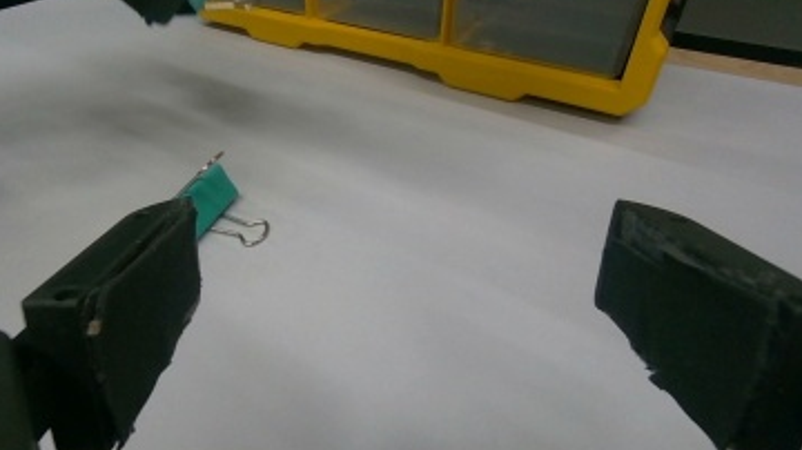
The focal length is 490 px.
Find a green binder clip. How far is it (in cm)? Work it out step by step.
Location: (210, 188)
Endpoints: (196, 175), (241, 244)
Size in pixels = √((241 − 196)² + (244 − 175)²) = 82 px
Real size ≈ 4.1 cm
Distance = focal length × real size / size in pixels = 490 × 4.1 / 82 = 24.5 cm
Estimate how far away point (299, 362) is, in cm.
18.0
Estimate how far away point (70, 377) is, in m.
0.06
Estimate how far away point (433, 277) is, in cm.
21.1
